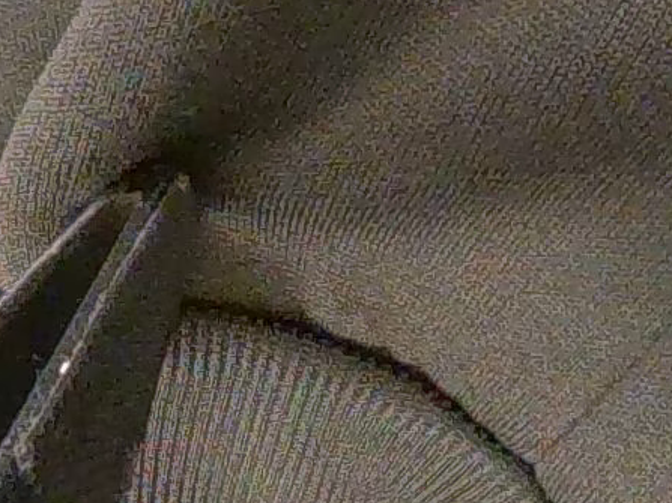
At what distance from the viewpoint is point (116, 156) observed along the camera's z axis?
0.122 metres

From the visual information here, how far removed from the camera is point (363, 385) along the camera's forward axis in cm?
13.4

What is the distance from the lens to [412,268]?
0.126m

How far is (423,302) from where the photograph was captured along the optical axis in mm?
128

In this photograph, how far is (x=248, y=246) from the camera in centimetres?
13.2

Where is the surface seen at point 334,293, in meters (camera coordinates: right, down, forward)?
(0.000, 0.006, 0.133)

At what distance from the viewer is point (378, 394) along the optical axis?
134 millimetres

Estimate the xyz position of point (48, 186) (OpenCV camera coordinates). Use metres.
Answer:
(-0.035, -0.008, 0.127)

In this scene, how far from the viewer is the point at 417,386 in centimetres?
13.5

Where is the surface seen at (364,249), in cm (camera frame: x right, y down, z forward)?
(0.4, 0.0, 12.7)

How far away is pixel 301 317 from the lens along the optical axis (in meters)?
0.138

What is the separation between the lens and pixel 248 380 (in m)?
0.136

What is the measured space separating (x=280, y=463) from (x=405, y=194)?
4.6cm

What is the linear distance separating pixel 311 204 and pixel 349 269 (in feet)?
0.035
